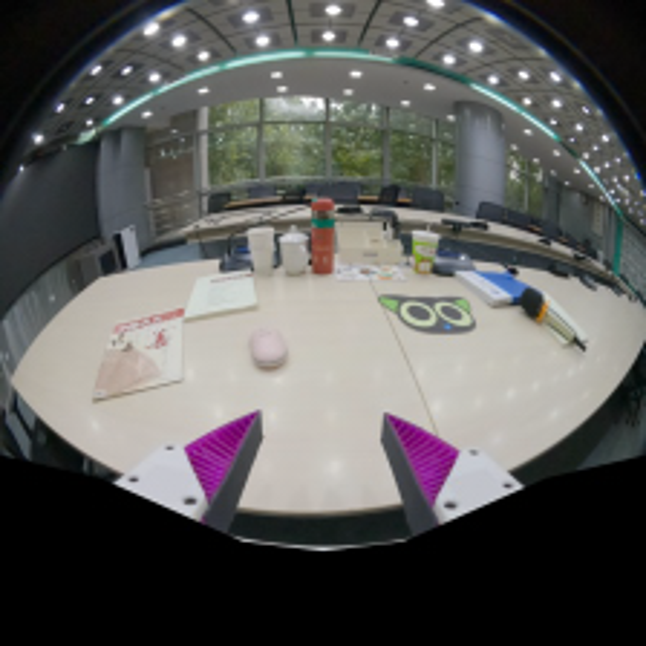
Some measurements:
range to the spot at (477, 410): 31 centimetres
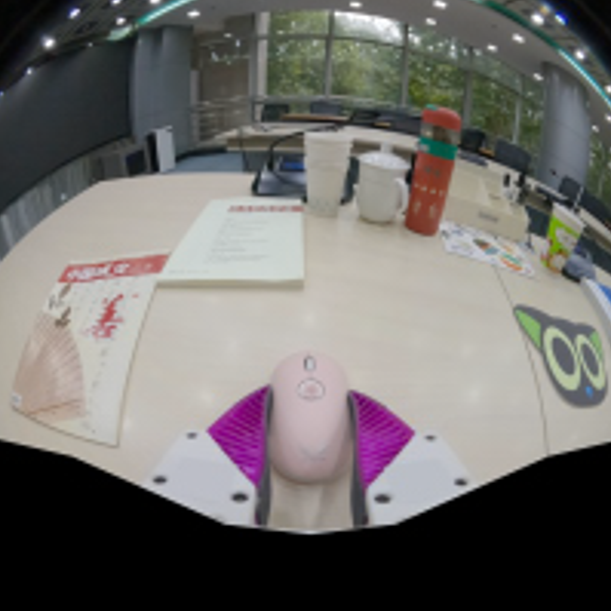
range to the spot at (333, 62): 328 centimetres
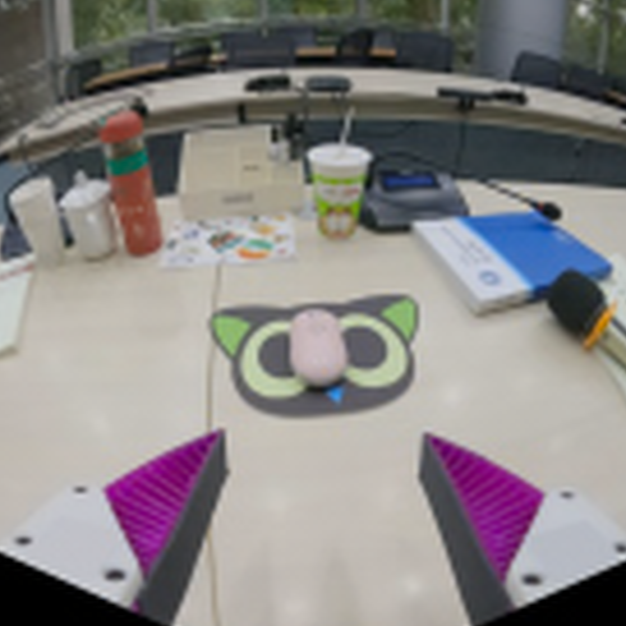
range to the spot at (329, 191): 55 centimetres
